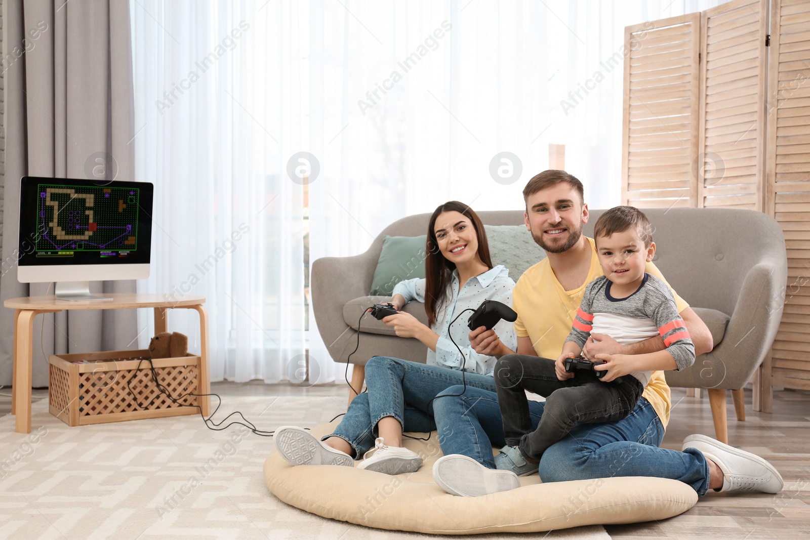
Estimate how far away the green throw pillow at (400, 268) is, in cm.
265.6
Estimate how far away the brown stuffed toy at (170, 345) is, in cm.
259.8
